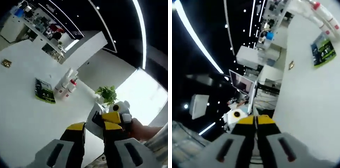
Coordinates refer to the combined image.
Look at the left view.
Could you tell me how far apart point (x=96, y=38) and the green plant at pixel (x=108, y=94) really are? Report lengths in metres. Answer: About 2.390 metres, straight-line.
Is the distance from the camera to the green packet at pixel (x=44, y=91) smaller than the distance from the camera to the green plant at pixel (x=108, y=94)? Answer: Yes
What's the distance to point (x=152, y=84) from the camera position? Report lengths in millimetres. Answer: That's 1761 millimetres.
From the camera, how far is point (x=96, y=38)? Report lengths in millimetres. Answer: Point (x=96, y=38) sits about 2504 millimetres away.
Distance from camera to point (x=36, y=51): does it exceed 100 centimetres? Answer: No
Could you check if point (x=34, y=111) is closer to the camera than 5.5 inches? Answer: No
